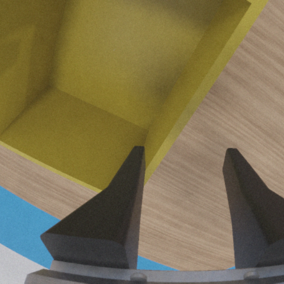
Input: Is my end effector aligned on the bin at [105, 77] inside 50mm? Return JSON.
Output: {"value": false}
Input: Find the distance between the bin and the camera. In mm, please. Return JSON.
Output: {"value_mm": 210}
